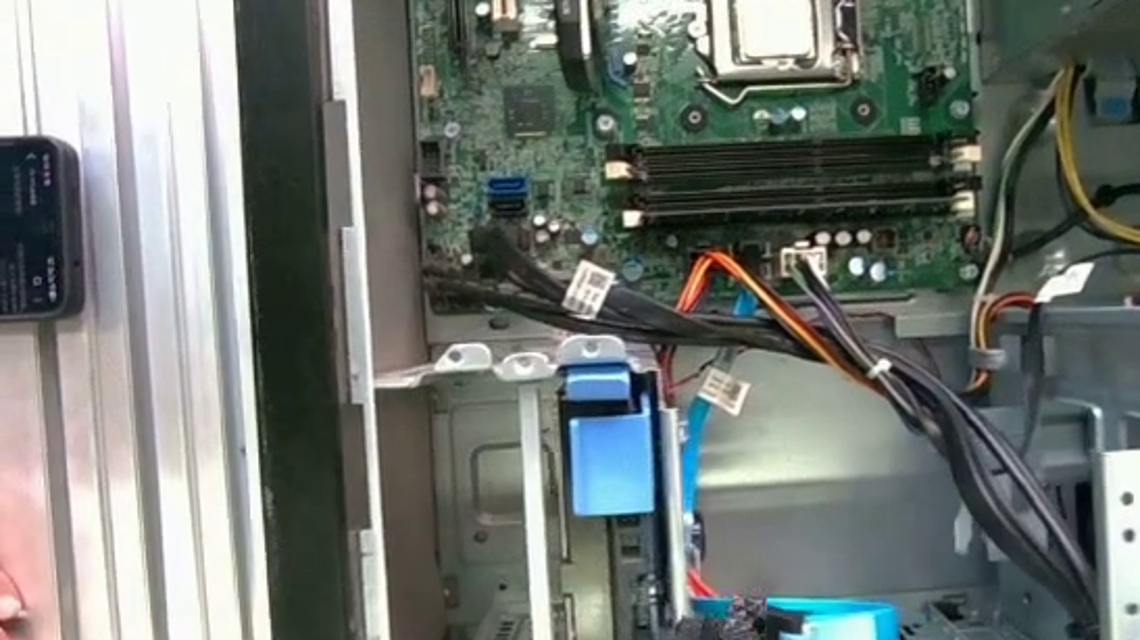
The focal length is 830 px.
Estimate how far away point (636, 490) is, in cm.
22.0
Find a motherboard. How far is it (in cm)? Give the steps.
Position in the image: (692, 38)
Opposite edges: (417, 59), (969, 54)
Size in pixels = √((969 − 417)² + (59 − 54)²) = 552 px
True size ≈ 24.2 cm
Depth = focal length × true size / size in pixels = 830 × 24.2 / 552 = 36.4 cm
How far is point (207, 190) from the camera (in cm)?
36.8
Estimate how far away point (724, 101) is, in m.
0.357
